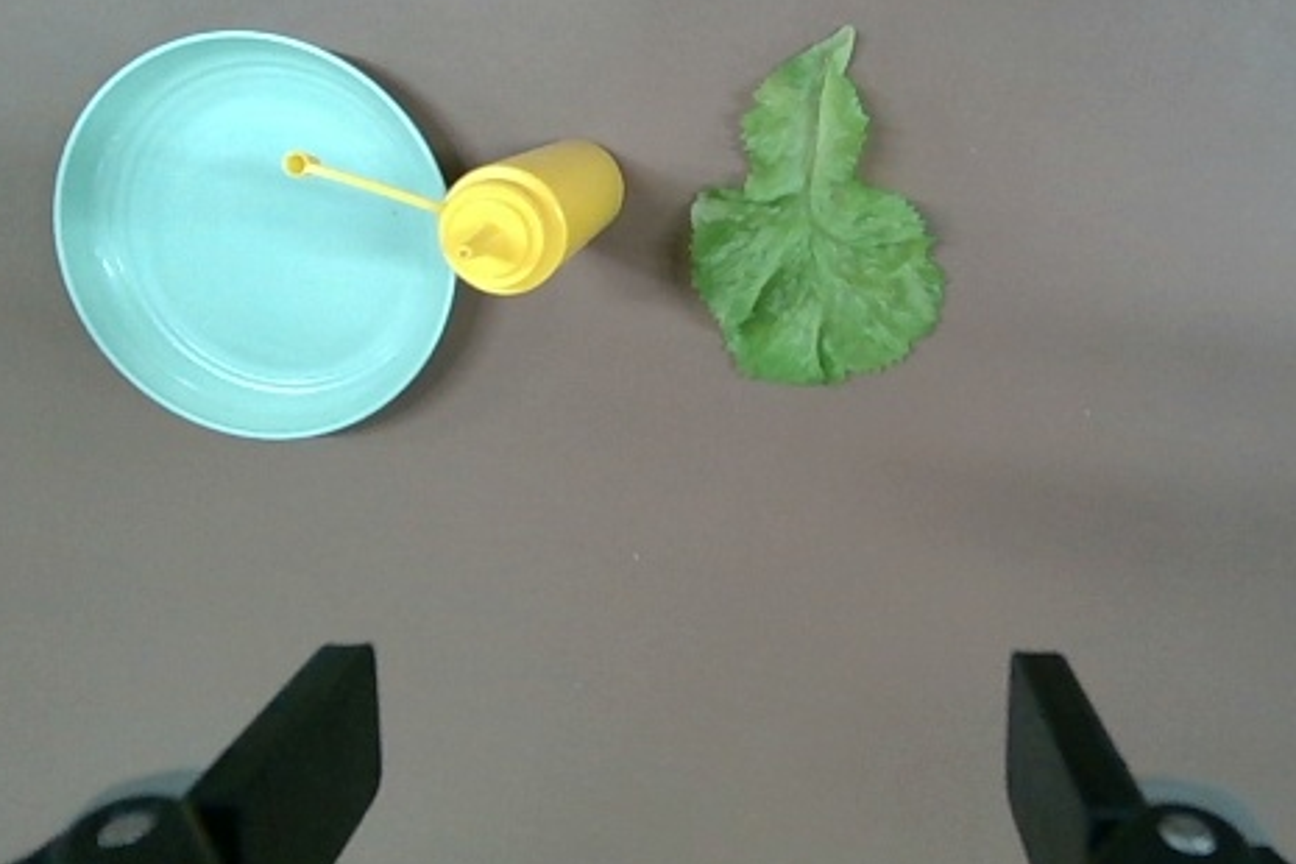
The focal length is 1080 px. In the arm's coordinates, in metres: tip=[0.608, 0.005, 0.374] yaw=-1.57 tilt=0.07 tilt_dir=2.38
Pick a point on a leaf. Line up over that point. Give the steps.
Leaf: pixel (818, 280)
Spot straight below the gripper: (781, 280)
Gap right in the picture ~ 0.018 m
Gap up in the picture ~ 0.000 m
Picture right, in the arm's axes = (cos(yaw), sin(yaw)) = (cos(-1.57), sin(-1.57)) = (0.001, -1.000)
Picture up, in the arm's axes = (-sin(yaw), cos(yaw)) = (1.000, 0.001)
Move = gap right * picture right + gap up * picture up = 0.018 * (0.001, -1.000) + 0.000 * (1.000, 0.001) = (0.000, -0.018) m
New position = tip + move = (0.608, 0.005) + (0.000, -0.018) = (0.608, -0.013) m
Length of the move = sqrt(0.000**2 + (-0.018)**2) = 0.018 m
Lined up to begin with (within 0.02 m)? 0.018 < 0.02, so yes
